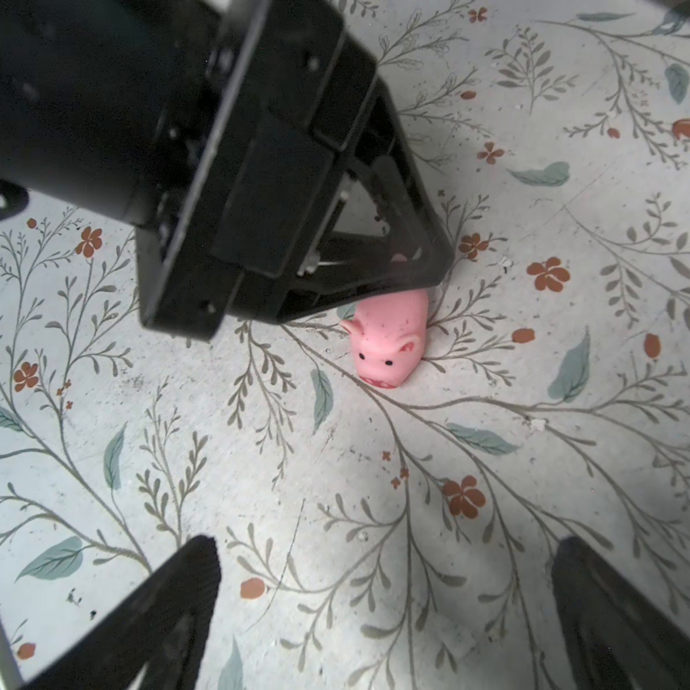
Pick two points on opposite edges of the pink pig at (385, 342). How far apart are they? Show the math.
Physical span ≈ 3.1 cm
Opposite edges: (351, 348), (427, 335)
Apparent span = √((427 - 351)² + (348 - 335)²) = 77 px
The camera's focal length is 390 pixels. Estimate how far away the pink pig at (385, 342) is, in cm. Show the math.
Depth = focal length · physical span / apparent span = 390 · 3.1 / 77 = 15.7 cm
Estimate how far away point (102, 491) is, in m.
0.18
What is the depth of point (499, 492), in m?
0.15
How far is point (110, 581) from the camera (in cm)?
16.8
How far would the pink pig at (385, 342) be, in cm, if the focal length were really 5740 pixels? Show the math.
Depth = focal length · physical span / apparent span = 5740 · 3.1 / 77 = 231.1 cm
